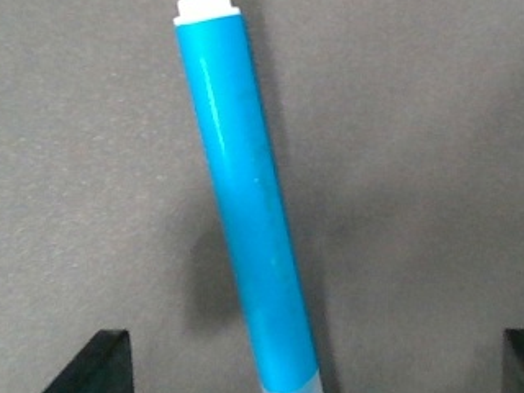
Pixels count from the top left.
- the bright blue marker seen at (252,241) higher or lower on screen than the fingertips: Higher.
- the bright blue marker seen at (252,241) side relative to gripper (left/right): Left.
